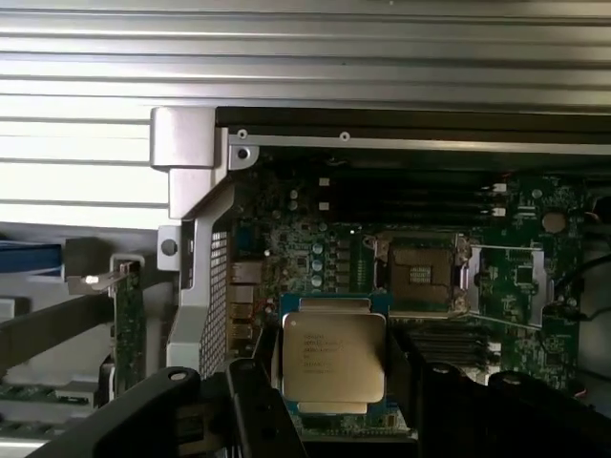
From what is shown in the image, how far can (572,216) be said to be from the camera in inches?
12.88

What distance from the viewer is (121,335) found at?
0.285 metres

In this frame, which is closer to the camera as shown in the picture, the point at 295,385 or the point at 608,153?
the point at 295,385

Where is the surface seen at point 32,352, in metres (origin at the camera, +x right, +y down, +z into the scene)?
(-0.188, 0.083, 0.257)

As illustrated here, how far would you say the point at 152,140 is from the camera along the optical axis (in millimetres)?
189

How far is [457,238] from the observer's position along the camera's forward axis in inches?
12.92

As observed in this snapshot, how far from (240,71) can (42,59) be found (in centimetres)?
19.3

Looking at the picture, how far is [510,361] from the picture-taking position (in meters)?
0.333

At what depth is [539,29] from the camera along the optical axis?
0.339 m

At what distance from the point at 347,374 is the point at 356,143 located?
0.106 m

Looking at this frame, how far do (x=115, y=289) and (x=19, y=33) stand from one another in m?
0.282

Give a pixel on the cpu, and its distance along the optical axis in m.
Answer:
[335,359], 0.143 m

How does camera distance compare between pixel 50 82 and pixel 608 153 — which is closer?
pixel 608 153

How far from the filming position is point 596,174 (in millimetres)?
316

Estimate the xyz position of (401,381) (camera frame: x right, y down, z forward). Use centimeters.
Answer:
(3.2, 5.0, 12.5)

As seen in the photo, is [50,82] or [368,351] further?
[50,82]

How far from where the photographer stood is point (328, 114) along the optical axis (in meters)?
0.182

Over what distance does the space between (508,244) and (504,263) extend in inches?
0.68
